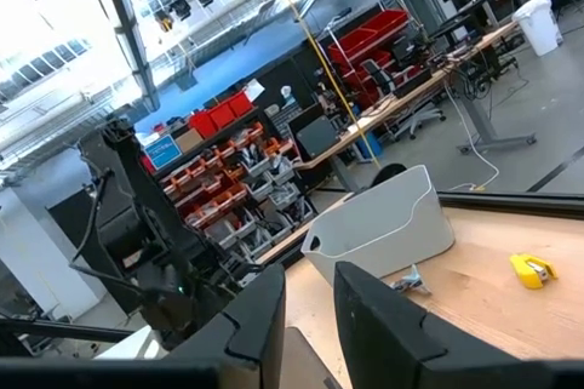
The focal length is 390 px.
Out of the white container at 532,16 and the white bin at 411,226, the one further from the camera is the white container.
